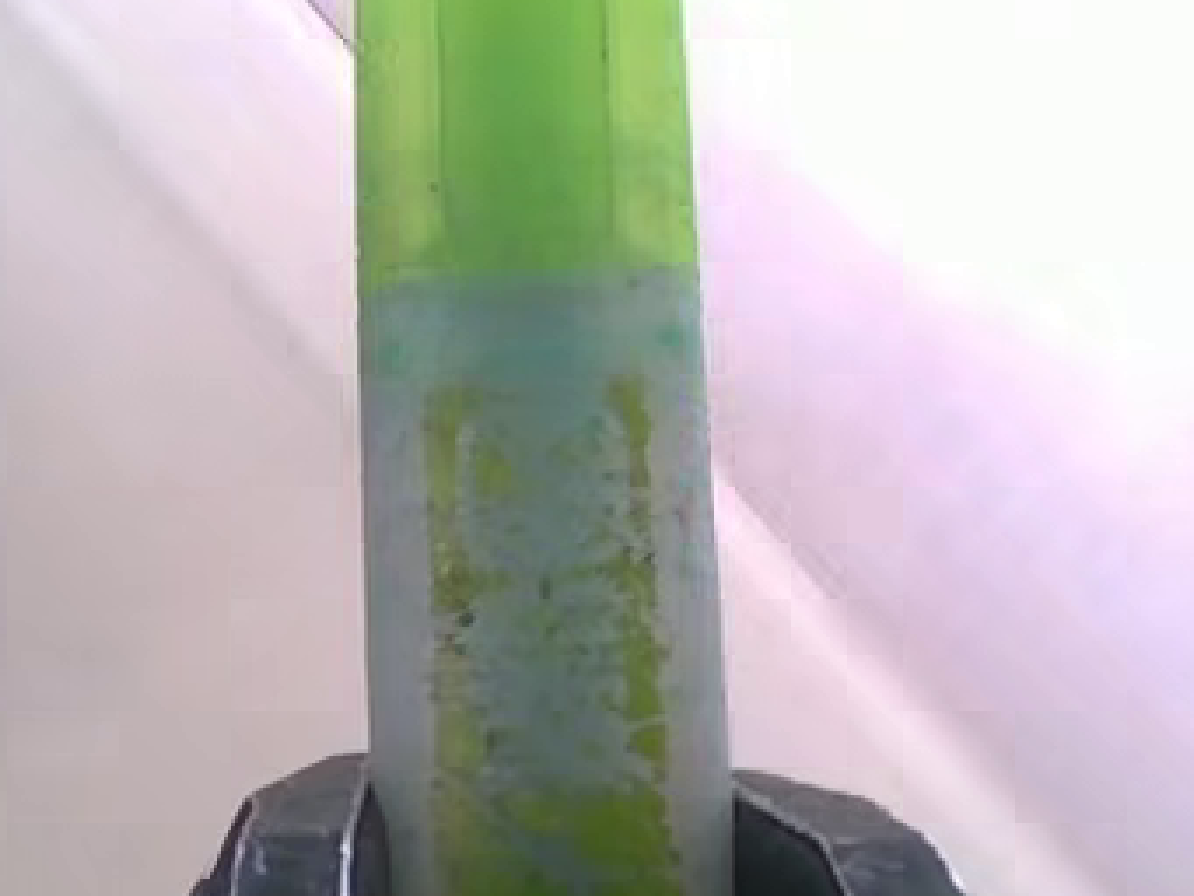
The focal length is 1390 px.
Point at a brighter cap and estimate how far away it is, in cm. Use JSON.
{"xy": [519, 57], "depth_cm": 9.2}
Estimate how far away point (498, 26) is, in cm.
9.2
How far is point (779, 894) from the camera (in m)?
0.08
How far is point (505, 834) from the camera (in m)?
0.09
